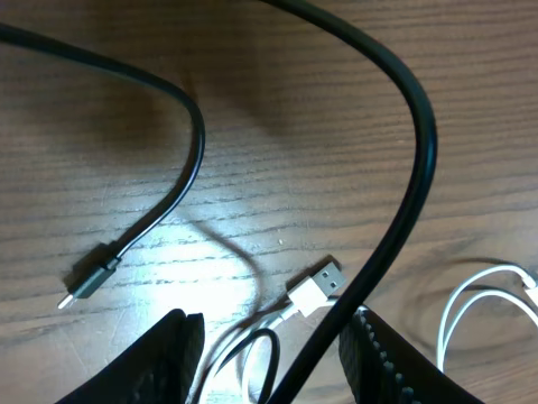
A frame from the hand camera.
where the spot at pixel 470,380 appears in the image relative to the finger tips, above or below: below
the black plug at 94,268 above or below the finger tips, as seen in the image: above
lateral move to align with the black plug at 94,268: left by 70 mm
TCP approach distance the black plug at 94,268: 46 mm
